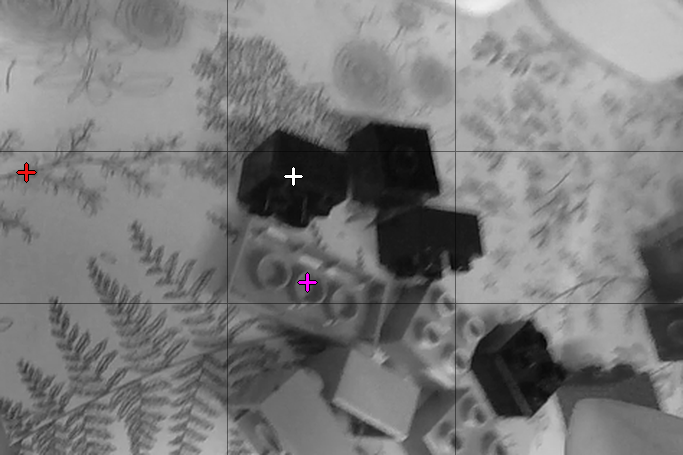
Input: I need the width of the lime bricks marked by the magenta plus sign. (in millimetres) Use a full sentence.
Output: The breadth of the lime bricks marked by the magenta plus sign is about 34 millimetres.
